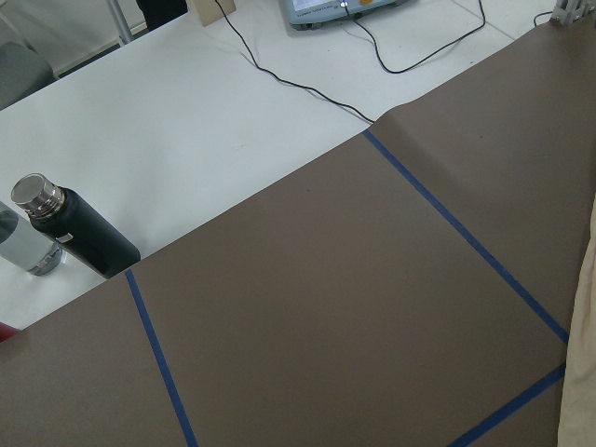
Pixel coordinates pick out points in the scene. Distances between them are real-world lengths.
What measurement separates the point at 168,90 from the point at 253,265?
56.1 cm

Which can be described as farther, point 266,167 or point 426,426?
point 266,167

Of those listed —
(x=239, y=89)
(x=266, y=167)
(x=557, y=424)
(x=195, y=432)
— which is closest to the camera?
(x=557, y=424)

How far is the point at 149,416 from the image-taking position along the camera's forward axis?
1.641 ft

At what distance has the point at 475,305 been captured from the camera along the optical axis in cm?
49.4

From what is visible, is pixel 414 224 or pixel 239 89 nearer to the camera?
pixel 414 224

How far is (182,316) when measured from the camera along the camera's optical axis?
55.6 cm

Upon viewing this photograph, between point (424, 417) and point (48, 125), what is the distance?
3.147ft

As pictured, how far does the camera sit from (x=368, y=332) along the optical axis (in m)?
0.501

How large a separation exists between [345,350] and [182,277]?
239mm

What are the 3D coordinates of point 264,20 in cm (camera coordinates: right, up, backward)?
(-7.9, 48.1, -101.5)

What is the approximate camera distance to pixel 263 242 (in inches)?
23.18

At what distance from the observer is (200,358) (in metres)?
0.523

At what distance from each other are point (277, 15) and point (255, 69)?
0.184m

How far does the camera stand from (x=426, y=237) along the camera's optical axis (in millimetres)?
548

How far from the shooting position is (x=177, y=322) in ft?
1.812

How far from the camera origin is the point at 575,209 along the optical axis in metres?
0.529

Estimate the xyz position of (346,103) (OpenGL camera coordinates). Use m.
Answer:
(0.093, 0.235, -0.833)

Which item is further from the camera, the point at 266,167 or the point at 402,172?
the point at 266,167

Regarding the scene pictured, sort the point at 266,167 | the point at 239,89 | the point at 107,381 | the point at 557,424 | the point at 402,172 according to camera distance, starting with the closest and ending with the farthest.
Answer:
1. the point at 557,424
2. the point at 107,381
3. the point at 402,172
4. the point at 266,167
5. the point at 239,89

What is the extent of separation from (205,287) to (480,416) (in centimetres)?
35.3

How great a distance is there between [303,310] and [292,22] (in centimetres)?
69.4

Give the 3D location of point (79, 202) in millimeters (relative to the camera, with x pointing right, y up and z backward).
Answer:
(-308, 33, -610)
